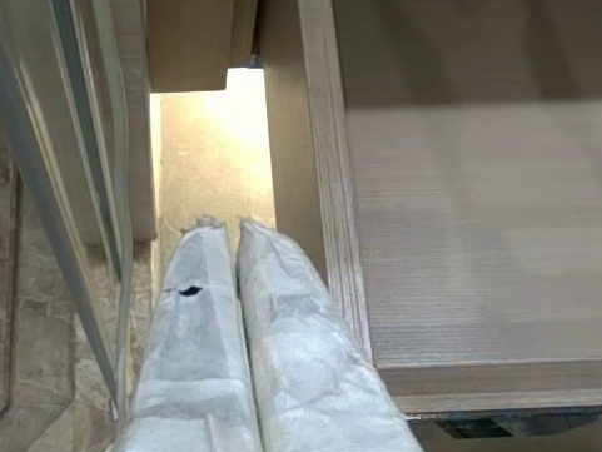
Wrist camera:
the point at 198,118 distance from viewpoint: 20 centimeters
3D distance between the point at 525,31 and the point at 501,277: 5 centimeters
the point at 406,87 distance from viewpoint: 15 centimeters
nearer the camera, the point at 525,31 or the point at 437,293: the point at 437,293
